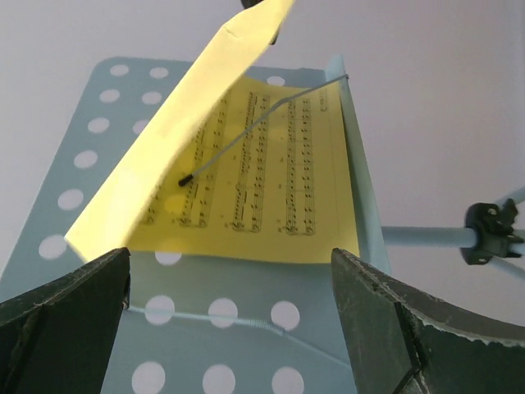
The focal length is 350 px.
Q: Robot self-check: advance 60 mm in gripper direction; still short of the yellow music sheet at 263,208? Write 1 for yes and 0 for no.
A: 1
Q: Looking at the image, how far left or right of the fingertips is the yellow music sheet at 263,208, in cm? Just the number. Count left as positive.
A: -2
